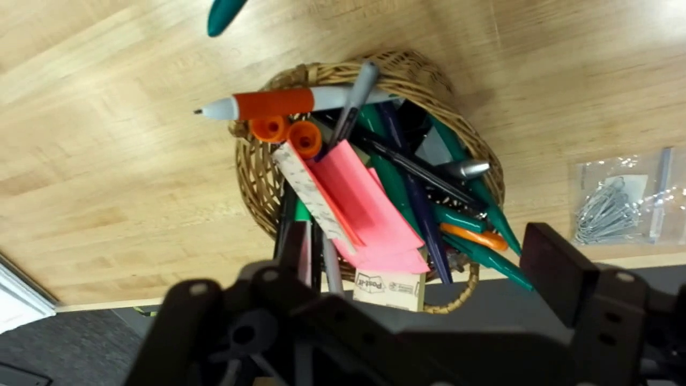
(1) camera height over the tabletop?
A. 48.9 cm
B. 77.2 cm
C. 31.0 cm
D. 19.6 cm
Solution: C
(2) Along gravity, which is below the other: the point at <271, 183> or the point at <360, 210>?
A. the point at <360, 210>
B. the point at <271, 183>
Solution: B
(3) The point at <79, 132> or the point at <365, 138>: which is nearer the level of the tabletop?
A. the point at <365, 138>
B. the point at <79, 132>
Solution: B
